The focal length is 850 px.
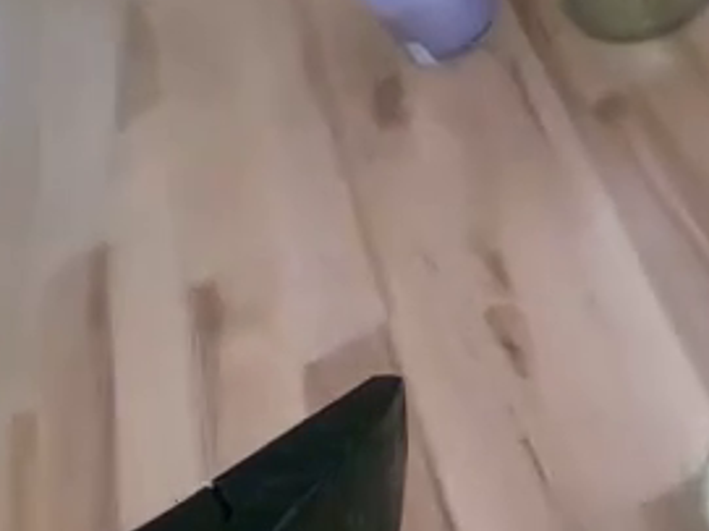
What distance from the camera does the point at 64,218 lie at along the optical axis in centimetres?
46.4

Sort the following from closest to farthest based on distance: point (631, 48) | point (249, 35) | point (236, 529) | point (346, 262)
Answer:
point (236, 529) → point (631, 48) → point (346, 262) → point (249, 35)

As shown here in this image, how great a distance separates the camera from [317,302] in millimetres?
343

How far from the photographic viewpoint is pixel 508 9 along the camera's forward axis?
0.359m

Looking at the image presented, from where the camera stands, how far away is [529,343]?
28.1 cm

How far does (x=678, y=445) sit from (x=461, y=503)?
7.3 centimetres

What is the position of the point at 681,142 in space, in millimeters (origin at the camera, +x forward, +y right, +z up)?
(282, 115, 43)

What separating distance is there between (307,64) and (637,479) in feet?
0.847

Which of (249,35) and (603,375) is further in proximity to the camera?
(249,35)

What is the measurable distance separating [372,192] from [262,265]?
56 mm

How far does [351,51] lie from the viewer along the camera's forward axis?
402 millimetres

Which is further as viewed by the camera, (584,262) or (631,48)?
(631,48)

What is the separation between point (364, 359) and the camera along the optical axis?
318 millimetres

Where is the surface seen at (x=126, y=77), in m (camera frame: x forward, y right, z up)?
(0.495, -0.120, 0.103)

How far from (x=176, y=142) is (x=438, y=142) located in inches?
6.05

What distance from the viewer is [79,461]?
1.237ft

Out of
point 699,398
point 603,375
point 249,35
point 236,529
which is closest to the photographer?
point 236,529

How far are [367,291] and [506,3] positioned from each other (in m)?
0.140

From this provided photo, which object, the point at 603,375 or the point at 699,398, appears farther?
the point at 603,375

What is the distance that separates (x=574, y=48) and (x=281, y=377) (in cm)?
17.3

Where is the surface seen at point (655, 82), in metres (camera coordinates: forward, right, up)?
(0.299, 0.111, 0.068)

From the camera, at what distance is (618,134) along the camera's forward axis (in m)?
0.299

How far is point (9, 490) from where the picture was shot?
39.2cm
